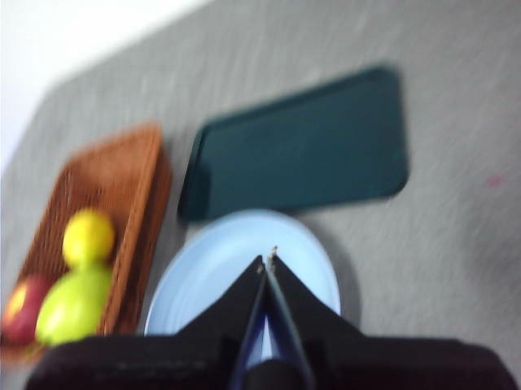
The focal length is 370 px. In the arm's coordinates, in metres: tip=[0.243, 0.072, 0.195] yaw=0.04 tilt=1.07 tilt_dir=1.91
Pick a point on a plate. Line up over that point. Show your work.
Plate: pixel (221, 260)
Spot straight below the gripper: (395, 375)
Gap right in the image ≈ -0.151 m
Gap up in the image ≈ 0.117 m
Image right, in the arm's axes = (cos(yaw), sin(yaw)) = (cos(0.04), sin(0.04)) = (0.999, 0.040)
Image up, in the arm's axes = (-sin(yaw), cos(yaw)) = (-0.040, 0.999)
Move = gap right × image right + gap up × image up = -0.151 × (0.999, 0.040) + 0.117 × (-0.040, 0.999) = (-0.156, 0.111) m
Target = tip + move = (0.243, 0.072) + (-0.156, 0.111) = (0.087, 0.183) m
Distance to move = √((-0.156)² + 0.111²) = 0.191 m
Lined up before the move (within 0.02 m)? 0.191 ≥ 0.02, so no
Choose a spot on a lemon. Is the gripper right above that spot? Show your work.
Lemon: pixel (88, 236)
Spot straight below the gripper: (395, 375)
Gap right in the image ≈ -0.318 m
Gap up in the image ≈ 0.168 m
Image right, in the arm's axes = (cos(yaw), sin(yaw)) = (cos(0.04), sin(0.04)) = (0.999, 0.040)
Image up, in the arm's axes = (-sin(yaw), cos(yaw)) = (-0.040, 0.999)
Move = gap right × image right + gap up × image up = -0.318 × (0.999, 0.040) + 0.168 × (-0.040, 0.999) = (-0.324, 0.155) m
Target = tip + move = (0.243, 0.072) + (-0.324, 0.155) = (-0.081, 0.227) m
Distance to move = √((-0.324)² + 0.155²) = 0.359 m
Lined up (within 0.02 m)? 0.359 ≥ 0.02, so no
